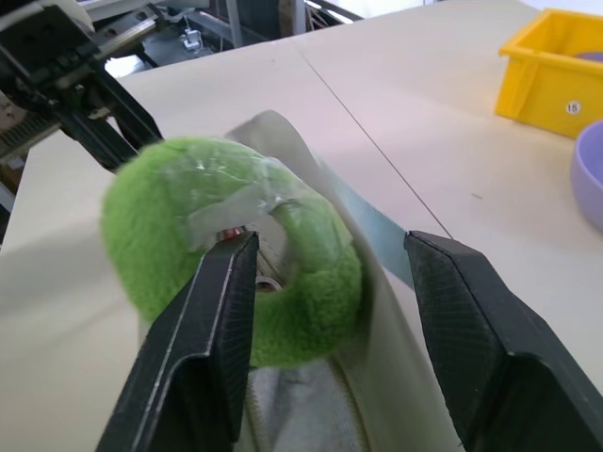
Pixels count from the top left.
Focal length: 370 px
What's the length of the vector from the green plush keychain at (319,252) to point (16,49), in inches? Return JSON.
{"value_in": 6.8}
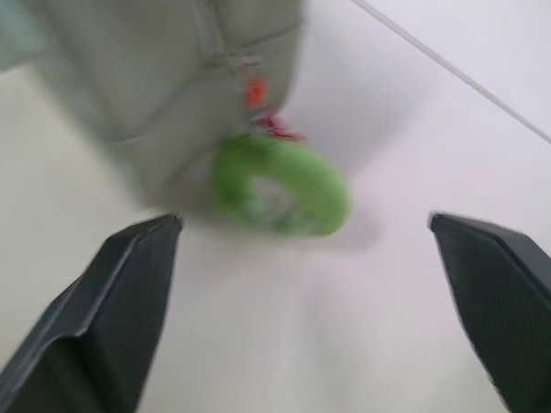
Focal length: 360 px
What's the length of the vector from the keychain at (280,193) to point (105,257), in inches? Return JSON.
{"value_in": 3.7}
